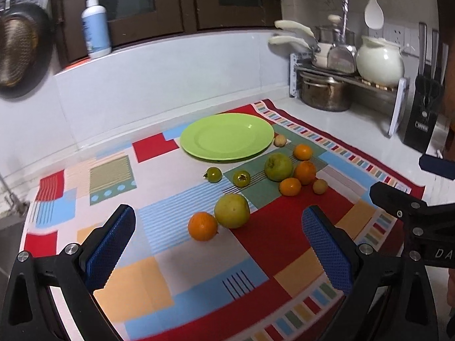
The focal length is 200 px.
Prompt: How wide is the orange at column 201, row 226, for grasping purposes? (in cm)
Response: 3.9

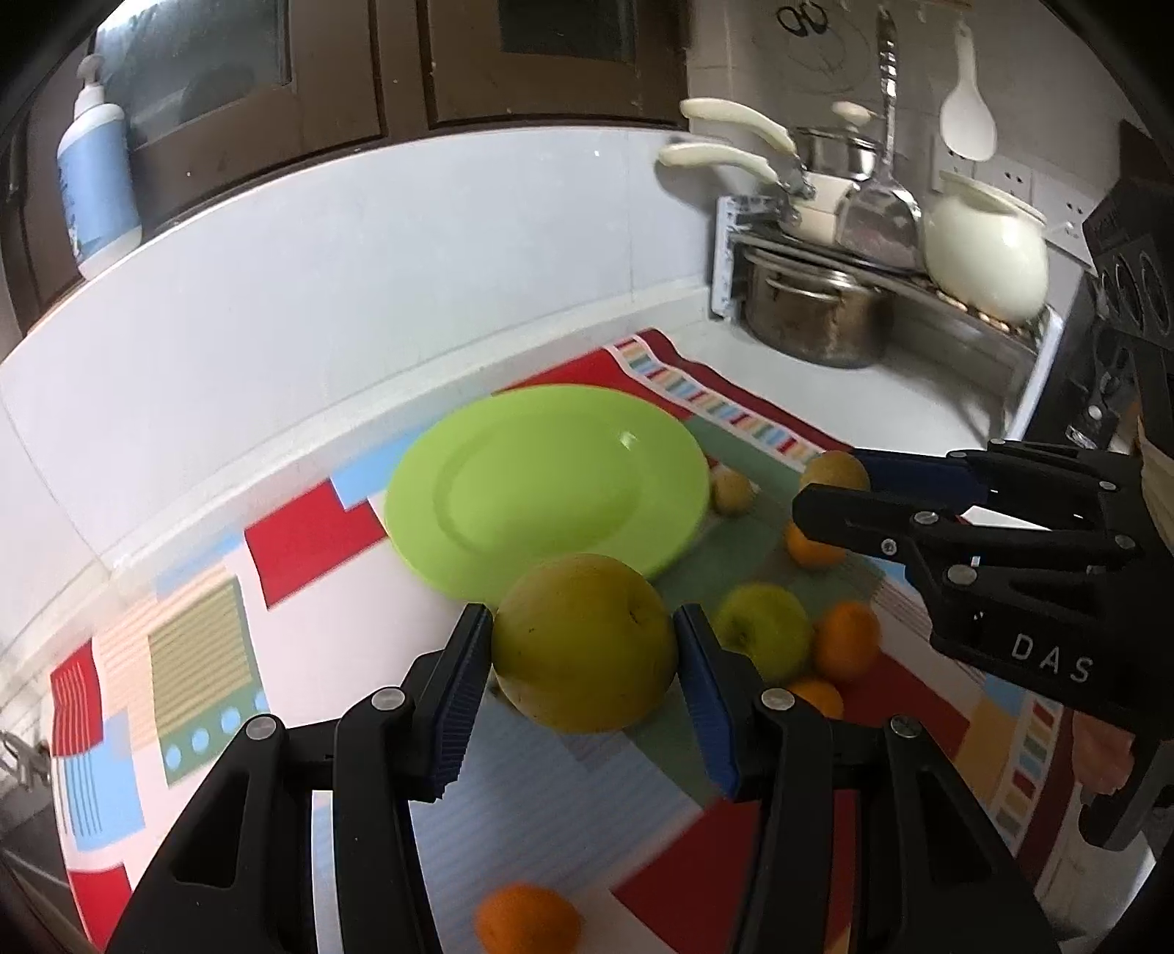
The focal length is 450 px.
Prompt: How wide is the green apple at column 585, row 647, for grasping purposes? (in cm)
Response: 4.5

